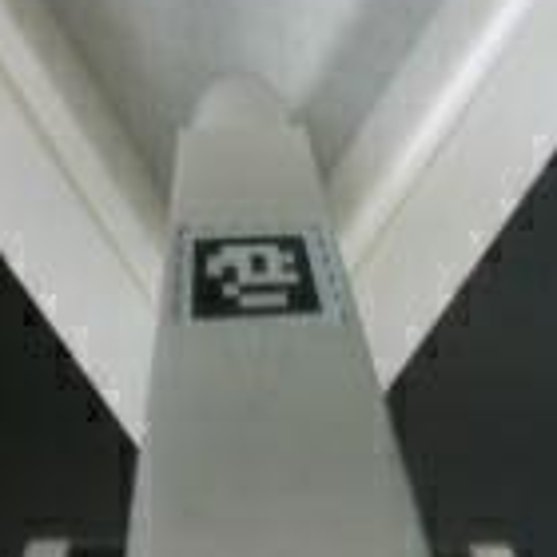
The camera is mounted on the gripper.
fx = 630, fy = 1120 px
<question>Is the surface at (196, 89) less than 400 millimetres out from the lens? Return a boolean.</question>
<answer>True</answer>
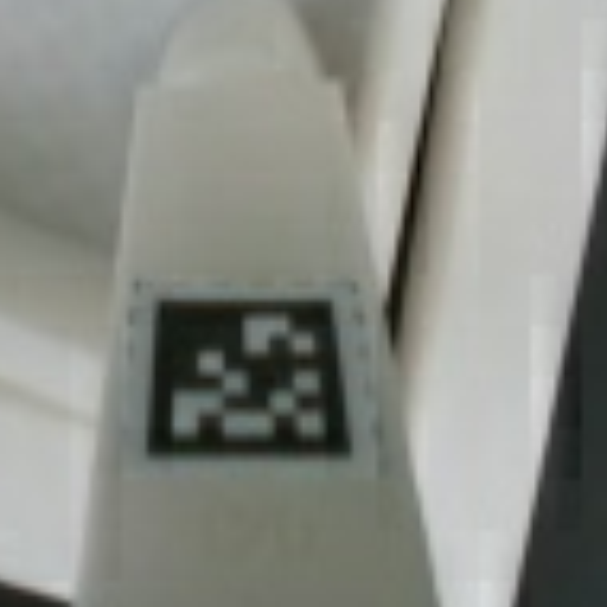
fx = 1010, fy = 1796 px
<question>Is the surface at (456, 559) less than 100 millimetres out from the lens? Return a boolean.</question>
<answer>False</answer>
